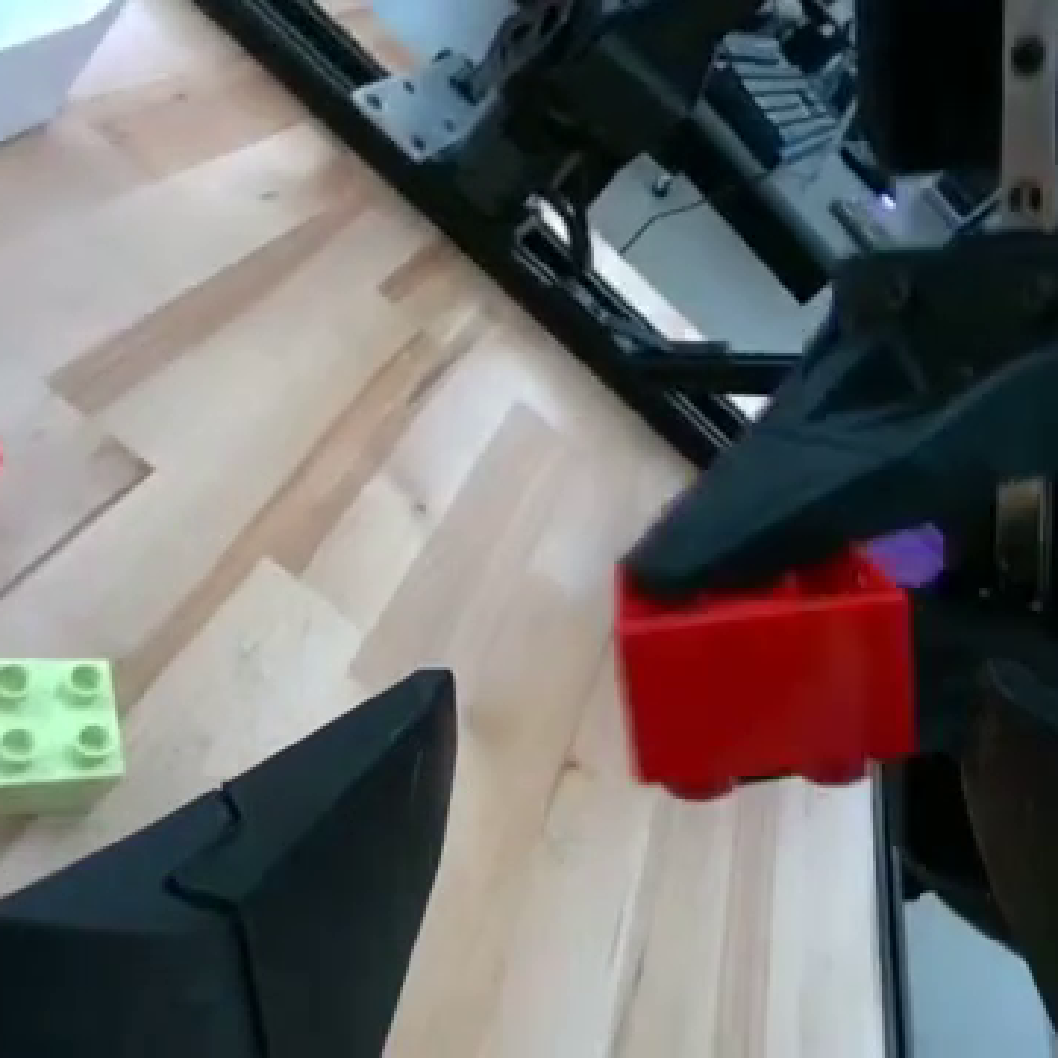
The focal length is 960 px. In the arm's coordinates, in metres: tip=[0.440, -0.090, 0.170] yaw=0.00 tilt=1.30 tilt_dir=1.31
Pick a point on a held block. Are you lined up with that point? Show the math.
Held block: at (768, 674)
Where the gripper would land, going straight down: (710, 704)
Gap right in the picture ≈ 0.001 m
Gap up in the picture ≈ 0.001 m
Picture right, in the arm's axes = (cos(yaw), sin(yaw)) = (cos(0.00), sin(0.00)) = (1.000, 0.000)
Picture up, in the arm's axes = (-sin(yaw), cos(yaw)) = (0.000, 1.000)
Move = gap right · picture right + gap up · picture up = 0.001 · (1.000, 0.000) + 0.001 · (0.000, 1.000) = (0.001, 0.001) m
Target = tip + move = (0.440, -0.090) + (0.001, 0.001) = (0.441, -0.089) m
Distance to move = √(0.001² + 0.001²) = 0.001 m
Lined up (within 0.02 m)? 0.001 < 0.02, so yes
